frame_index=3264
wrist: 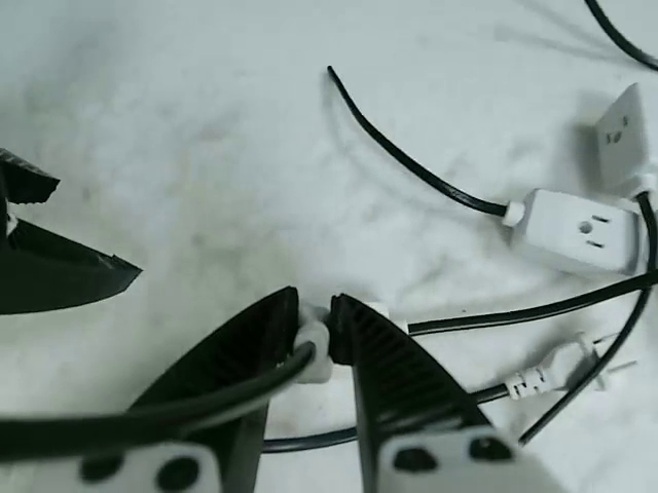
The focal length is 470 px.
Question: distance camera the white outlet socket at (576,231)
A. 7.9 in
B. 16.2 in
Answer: A

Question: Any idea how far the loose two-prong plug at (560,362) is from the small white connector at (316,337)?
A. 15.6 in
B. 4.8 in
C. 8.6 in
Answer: B

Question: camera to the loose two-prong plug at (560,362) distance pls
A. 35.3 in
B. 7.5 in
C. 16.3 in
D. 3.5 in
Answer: B

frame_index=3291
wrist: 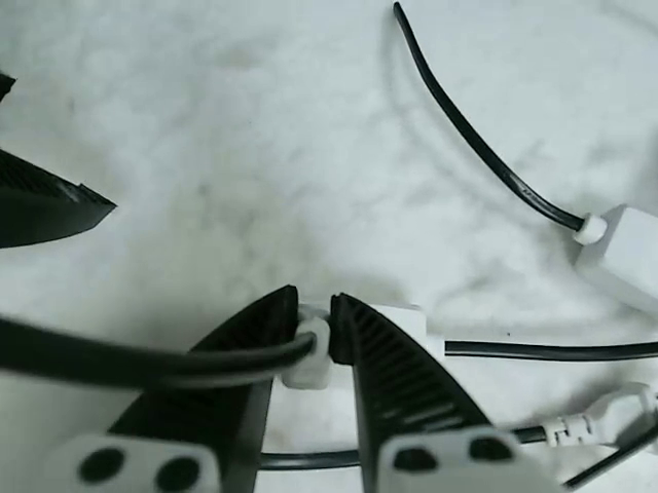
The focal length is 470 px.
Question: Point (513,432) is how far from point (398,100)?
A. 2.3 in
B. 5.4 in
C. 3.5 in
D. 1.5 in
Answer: B

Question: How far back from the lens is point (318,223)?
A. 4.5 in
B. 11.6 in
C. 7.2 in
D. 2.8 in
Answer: C

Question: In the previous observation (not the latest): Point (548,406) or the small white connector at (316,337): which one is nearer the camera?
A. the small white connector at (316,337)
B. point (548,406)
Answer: A

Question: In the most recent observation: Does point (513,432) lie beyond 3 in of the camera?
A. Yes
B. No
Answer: A

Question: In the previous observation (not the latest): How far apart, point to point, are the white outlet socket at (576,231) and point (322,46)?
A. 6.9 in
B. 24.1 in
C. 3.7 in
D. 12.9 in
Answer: A

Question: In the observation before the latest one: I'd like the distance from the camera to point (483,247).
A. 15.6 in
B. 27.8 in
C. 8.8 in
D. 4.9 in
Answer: C

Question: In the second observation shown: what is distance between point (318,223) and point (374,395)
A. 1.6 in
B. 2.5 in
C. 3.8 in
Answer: C

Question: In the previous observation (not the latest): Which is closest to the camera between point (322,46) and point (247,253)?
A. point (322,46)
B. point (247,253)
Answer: B

